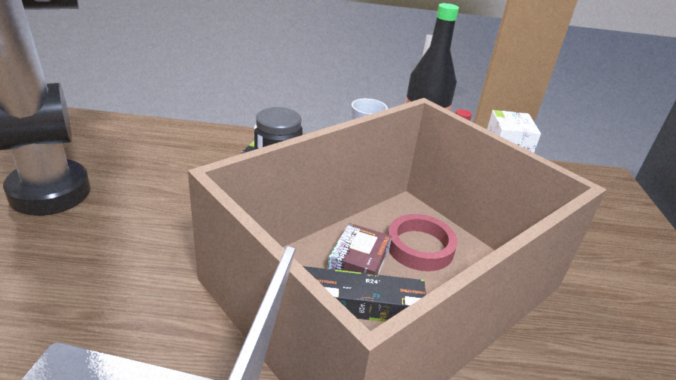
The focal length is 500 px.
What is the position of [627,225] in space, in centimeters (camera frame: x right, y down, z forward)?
(49.2, 6.0, 85.0)

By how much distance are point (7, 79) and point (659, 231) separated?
996 mm

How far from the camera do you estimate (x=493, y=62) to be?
2.111 metres

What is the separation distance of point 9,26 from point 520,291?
0.658 m

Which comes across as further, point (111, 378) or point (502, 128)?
point (502, 128)

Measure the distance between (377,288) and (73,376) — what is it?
0.346 meters

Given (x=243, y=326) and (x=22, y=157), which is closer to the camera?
(x=243, y=326)

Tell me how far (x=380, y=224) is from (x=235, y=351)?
0.311 meters

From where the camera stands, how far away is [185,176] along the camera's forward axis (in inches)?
33.30

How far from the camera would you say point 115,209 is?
2.488ft

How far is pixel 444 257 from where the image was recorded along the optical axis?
0.698 m

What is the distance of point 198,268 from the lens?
0.638 meters

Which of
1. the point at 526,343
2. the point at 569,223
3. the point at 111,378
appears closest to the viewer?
the point at 111,378

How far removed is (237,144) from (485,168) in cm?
46.8

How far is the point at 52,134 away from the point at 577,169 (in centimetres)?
92.2

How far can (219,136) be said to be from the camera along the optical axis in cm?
96.8

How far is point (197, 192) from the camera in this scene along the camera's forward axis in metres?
0.558

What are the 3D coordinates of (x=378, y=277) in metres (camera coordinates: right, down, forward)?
(0.051, 0.112, 0.636)

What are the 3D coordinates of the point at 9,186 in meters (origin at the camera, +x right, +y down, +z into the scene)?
(-0.476, -0.005, 0.723)

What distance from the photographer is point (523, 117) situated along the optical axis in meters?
0.867

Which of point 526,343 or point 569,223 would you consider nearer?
point 569,223

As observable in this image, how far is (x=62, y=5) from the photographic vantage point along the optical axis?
84.5 centimetres

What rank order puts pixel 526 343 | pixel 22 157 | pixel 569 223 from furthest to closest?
pixel 22 157, pixel 526 343, pixel 569 223
